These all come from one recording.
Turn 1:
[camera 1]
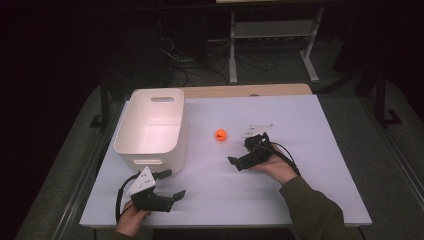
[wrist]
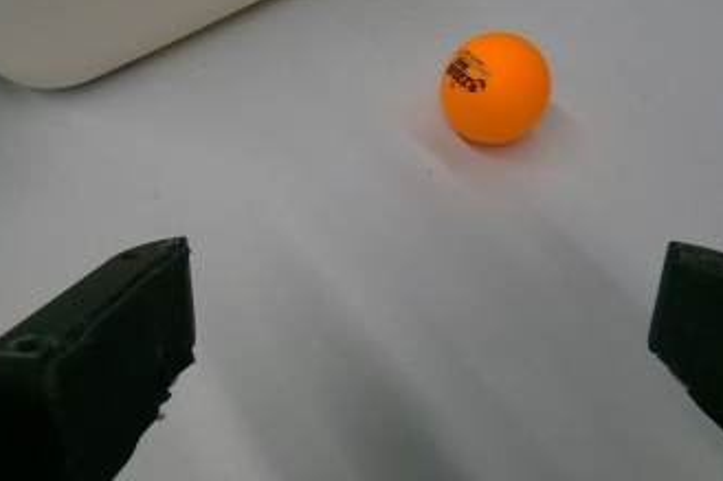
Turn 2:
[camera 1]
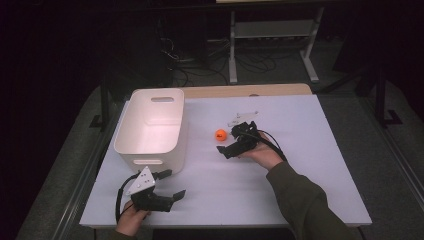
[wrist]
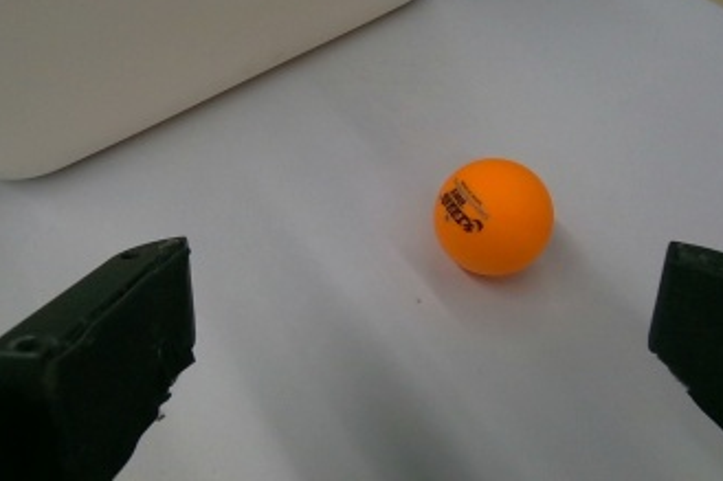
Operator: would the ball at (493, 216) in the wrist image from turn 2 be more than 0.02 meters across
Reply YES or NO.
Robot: YES
